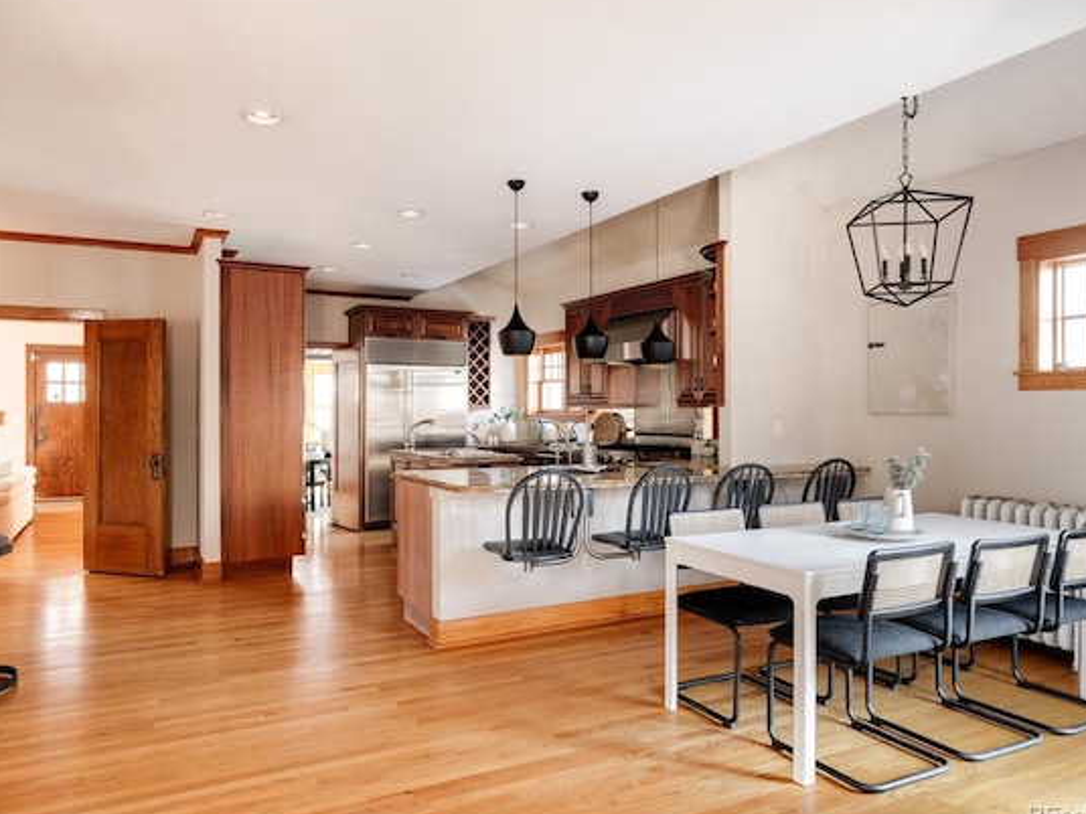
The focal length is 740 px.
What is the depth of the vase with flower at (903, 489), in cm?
332.2
